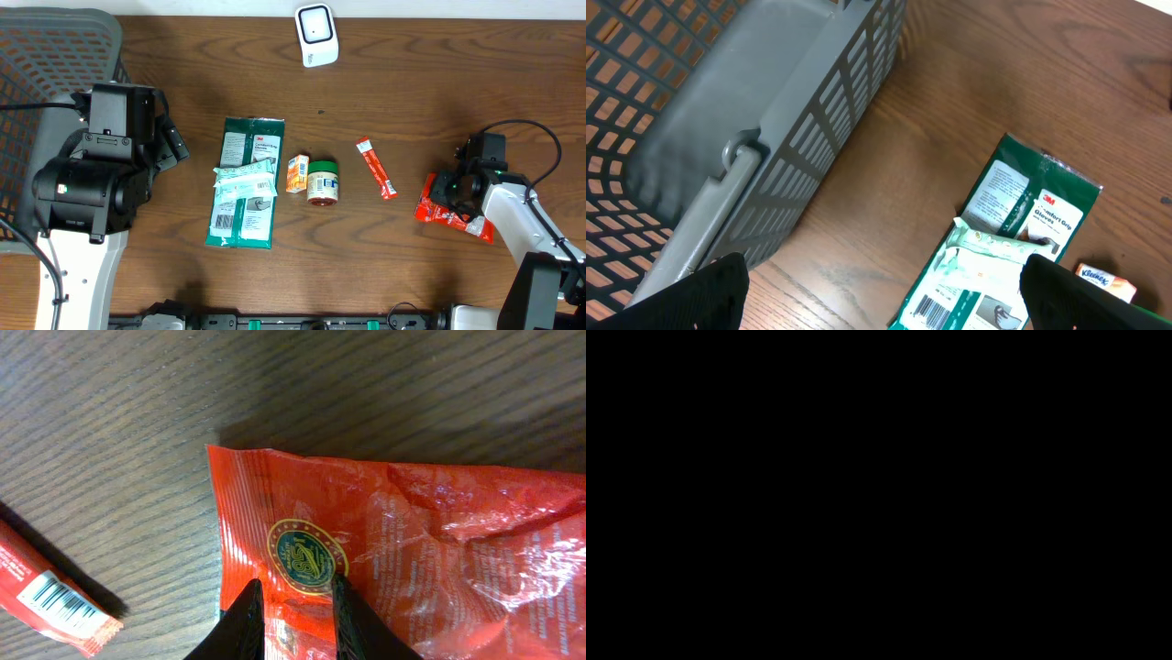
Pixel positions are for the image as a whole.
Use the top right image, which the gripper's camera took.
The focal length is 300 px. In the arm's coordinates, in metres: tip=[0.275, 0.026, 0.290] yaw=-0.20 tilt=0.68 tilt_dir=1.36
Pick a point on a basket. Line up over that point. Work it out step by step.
Basket: at (769, 137)
Where the gripper would land: (879, 241)
Error right in the picture: about -0.051 m
Error up in the picture: about 0.054 m
Picture right, in the arm's axes = (cos(yaw), sin(yaw)) = (cos(-0.20), sin(-0.20)) = (0.980, -0.199)
Picture up, in the arm's axes = (-sin(yaw), cos(yaw)) = (0.199, 0.980)
Move = error right * picture right + error up * picture up = -0.051 * (0.980, -0.199) + 0.054 * (0.199, 0.980) = (-0.039, 0.063) m
Goal = tip + move = (0.275, 0.026) + (-0.039, 0.063) = (0.236, 0.089) m
Length of the move = sqrt((-0.039)^2 + 0.063^2) = 0.074 m
Already lined up (within 0.02 m)? 0.074 >= 0.02, so no
